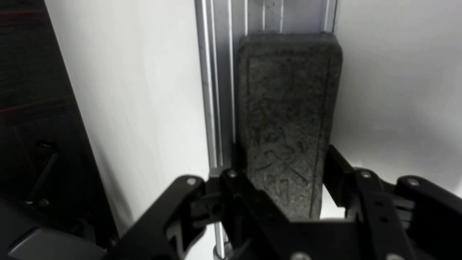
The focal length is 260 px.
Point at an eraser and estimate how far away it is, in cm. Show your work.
Pixel: (290, 90)
Endpoints: (237, 117), (330, 129)
Span in the image = √((330 − 237)² + (129 − 117)²) = 94 px
True span ≈ 4.8 cm
Depth = focal length × true span ÷ span in the image = 260 × 4.8 ÷ 94 = 13.3 cm
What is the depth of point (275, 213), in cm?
9.1
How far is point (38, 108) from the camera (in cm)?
98.8
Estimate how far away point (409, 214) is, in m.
0.12
